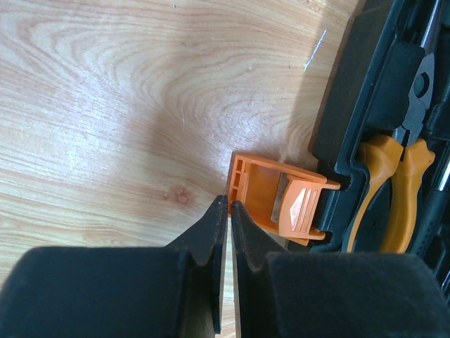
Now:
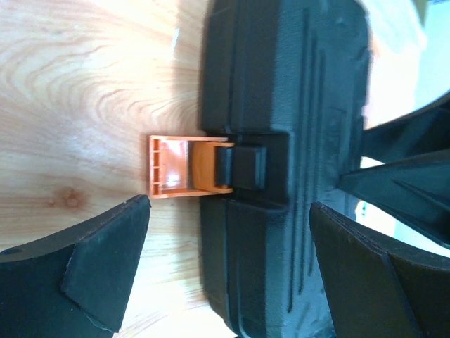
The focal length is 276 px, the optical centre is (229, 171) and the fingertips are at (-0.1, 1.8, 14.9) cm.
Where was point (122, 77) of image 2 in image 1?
[250, 87]
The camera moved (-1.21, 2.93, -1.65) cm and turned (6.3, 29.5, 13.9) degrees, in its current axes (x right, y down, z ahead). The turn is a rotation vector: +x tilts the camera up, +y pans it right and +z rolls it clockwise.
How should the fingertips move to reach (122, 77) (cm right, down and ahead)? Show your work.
Same point in image 1: (250, 87)
Lens distortion: small
Corrected for the turn = (250, 87) rotated by (-6.3, -29.5, -13.9) degrees = (82, 127)
Shift in y = 127 - 77 = 50 px
Pixels from centre = 127 - 171 = -44 px
Depth = (focal length * move down - pixels from centre * move ahead) / shift = (276 * 2.93 - (-44) * (-1.65)) / 50 = (808.68 - 72.6) / 50 = 736.08 / 50 = 14.7 cm
Right of the camera = (x - centre x) * depth / focal length = (122 - 229) * 14.7 / 276 = -5.7 cm
Down from the camera = (y - centre y) * depth / focal length = (77 - 171) * 14.7 / 276 = -5.0 cm
From the fingertips = (right, down, depth) - fingertips = (-5.7, -5.0, 14.7) - (-0.1, 1.8, 14.9) = (-5.6, -6.8, -0.2) cm
Would the fingertips close on that exact spot? no
